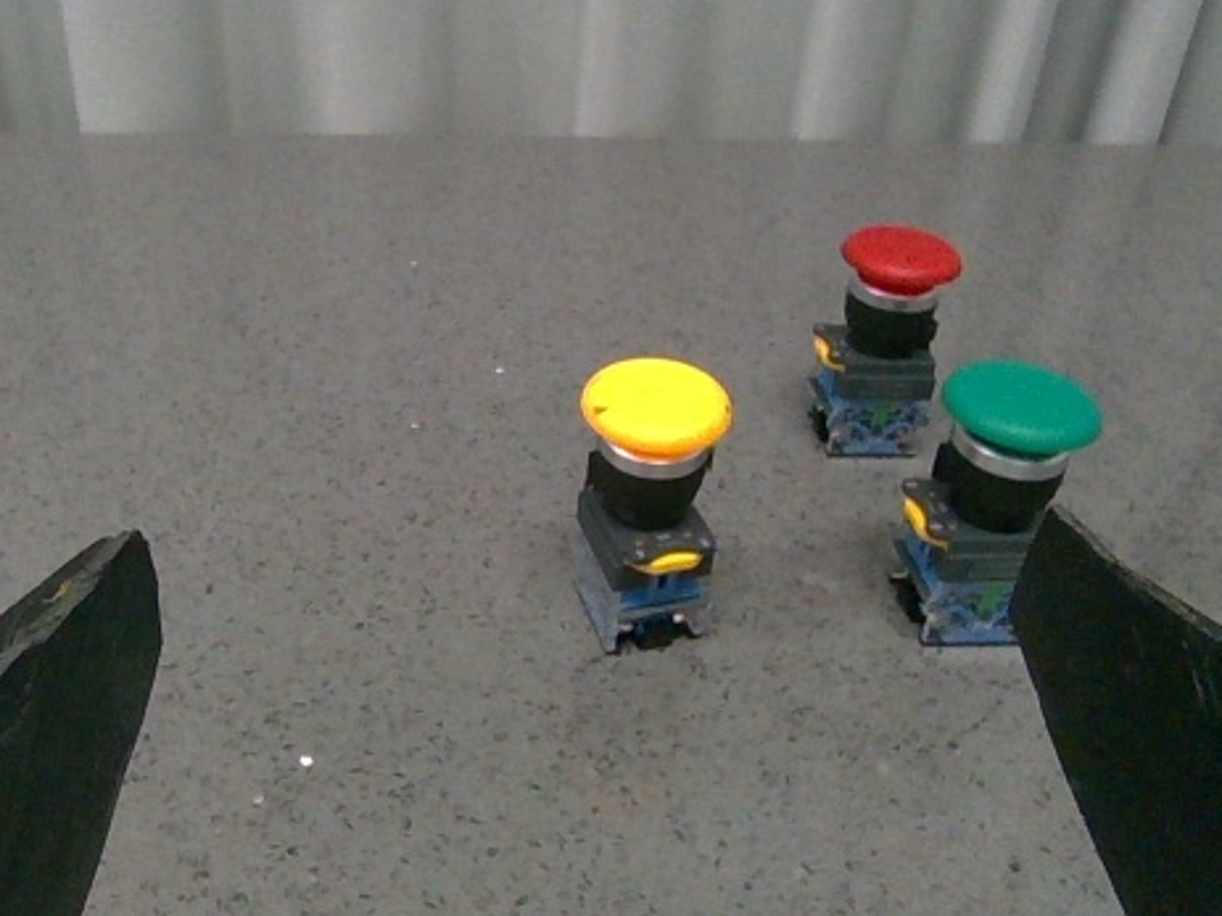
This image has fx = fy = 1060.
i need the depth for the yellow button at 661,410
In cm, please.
Roughly 26.6 centimetres

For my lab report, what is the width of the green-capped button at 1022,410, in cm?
Roughly 3.6 centimetres

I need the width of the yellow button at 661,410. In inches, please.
Roughly 1.5 inches

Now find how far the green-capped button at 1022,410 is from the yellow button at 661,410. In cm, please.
Roughly 9.2 centimetres

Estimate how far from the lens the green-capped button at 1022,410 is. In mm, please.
Roughly 266 millimetres

